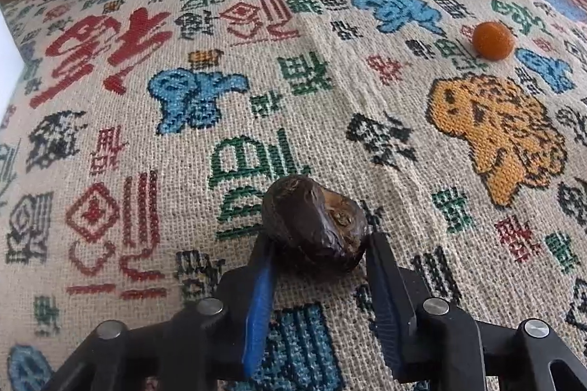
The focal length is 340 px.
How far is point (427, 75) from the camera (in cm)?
19.9
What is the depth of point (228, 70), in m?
0.194
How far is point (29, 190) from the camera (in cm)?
13.4
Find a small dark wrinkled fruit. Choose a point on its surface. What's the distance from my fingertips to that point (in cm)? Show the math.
Where the fingertips would meet: pixel (318, 243), depth ≈ 13.1 cm
Small dark wrinkled fruit: pixel (318, 228), depth ≈ 10.5 cm
Ahead = object depth - fingertip depth = 10.5 - 13.1 = -2.6 cm
Right of the fingertips ≈ 0.0 cm
Down from the fingertips ≈ -1.1 cm
Total distance = √(ahead² + right² + down²) = √((-2.6)² + 0.0² + (-1.1)²) = 2.8 cm
